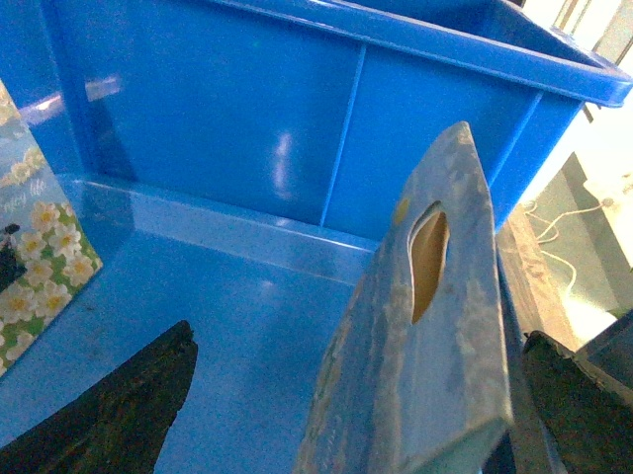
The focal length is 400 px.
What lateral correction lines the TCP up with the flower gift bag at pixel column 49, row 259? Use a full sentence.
I need to move sideways to line up with the flower gift bag at pixel column 49, row 259, and the move is 17.4 cm left.
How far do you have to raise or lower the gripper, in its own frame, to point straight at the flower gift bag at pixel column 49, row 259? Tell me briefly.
It's 5.5 cm down.
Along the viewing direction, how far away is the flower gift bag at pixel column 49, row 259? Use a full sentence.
From the lens, the flower gift bag at pixel column 49, row 259 is about 23.5 cm away.
